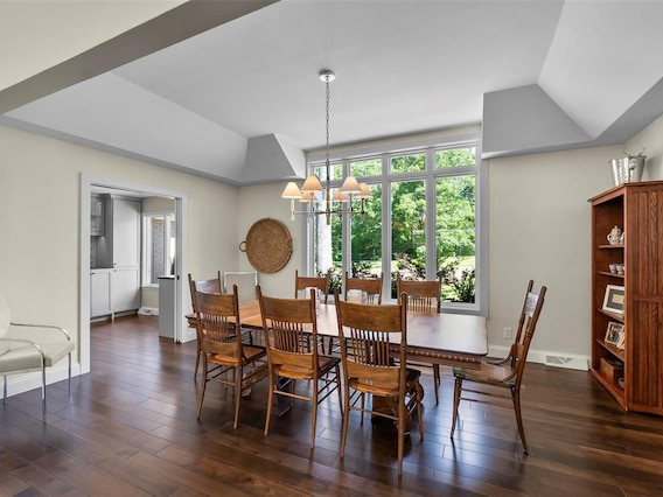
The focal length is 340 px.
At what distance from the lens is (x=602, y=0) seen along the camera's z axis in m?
2.08

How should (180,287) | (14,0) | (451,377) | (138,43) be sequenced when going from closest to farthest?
(138,43) < (14,0) < (451,377) < (180,287)

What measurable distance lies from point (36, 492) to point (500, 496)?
2.52 m

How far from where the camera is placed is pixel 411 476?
1984 mm

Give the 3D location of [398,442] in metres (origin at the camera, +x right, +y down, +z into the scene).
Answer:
(0.43, 1.24, 2.16)

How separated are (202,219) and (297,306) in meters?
3.62

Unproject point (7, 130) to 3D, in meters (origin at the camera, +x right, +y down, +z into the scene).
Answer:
(-2.95, -1.08, 3.14)

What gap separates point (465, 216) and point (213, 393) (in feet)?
11.7

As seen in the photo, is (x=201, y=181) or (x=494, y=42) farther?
(x=201, y=181)

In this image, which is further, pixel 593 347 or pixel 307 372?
pixel 593 347

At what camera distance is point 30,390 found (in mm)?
3254

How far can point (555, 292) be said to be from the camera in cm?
388

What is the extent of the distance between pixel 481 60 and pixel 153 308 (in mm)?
7036

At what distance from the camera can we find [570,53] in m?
2.62

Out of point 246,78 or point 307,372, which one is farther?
point 246,78

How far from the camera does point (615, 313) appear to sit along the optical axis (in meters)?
3.19

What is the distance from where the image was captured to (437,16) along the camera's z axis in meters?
2.38

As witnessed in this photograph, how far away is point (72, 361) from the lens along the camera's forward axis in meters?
3.59

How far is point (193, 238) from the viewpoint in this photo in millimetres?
5117

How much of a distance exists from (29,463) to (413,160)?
4761 mm

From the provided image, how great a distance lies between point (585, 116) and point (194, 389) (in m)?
4.53

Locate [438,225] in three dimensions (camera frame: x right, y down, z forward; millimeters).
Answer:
(1450, -308, 4602)

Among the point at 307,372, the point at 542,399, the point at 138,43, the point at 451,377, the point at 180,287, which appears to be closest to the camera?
the point at 138,43
